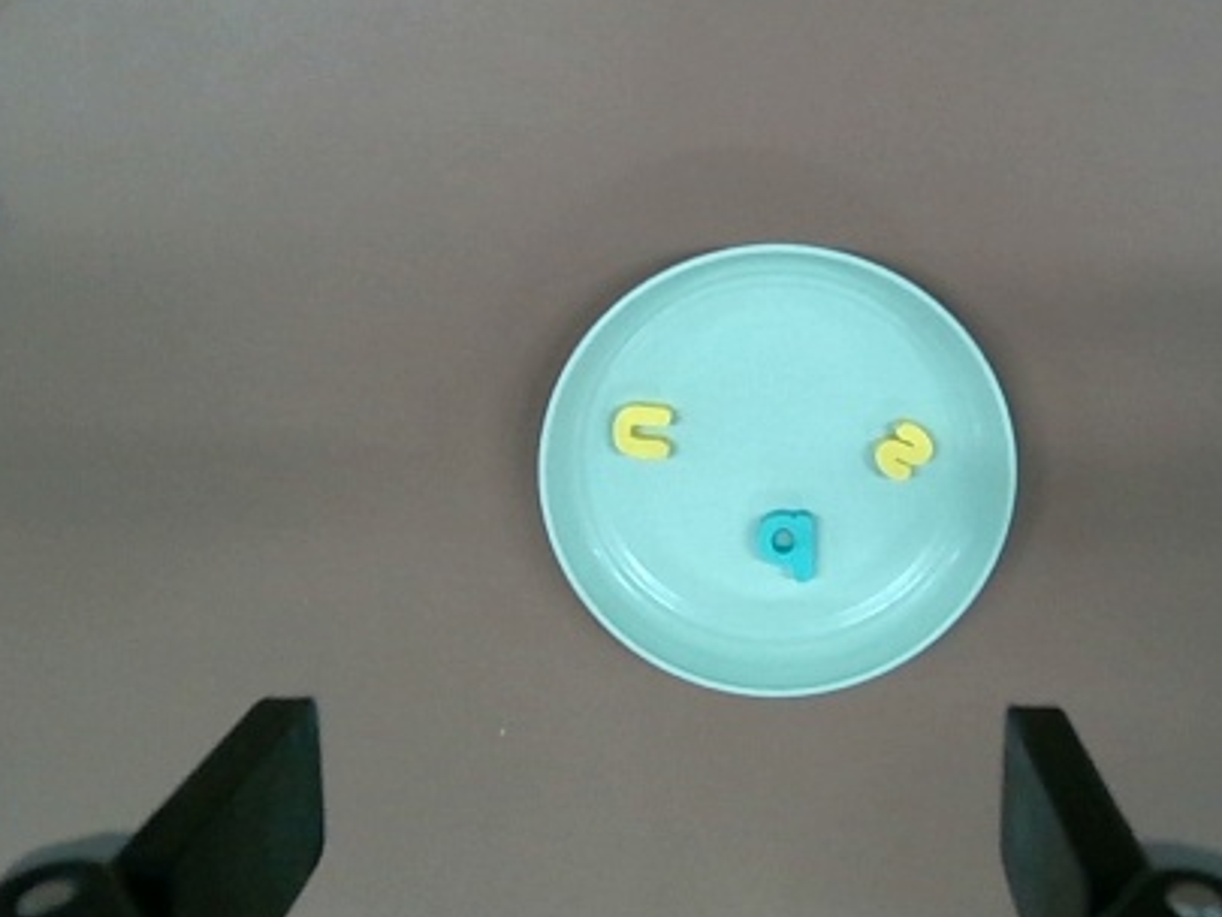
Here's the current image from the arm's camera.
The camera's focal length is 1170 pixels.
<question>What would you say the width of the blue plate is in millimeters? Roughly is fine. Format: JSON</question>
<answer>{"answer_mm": 198}</answer>
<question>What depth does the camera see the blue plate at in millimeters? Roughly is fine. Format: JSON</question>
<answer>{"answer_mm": 506}</answer>
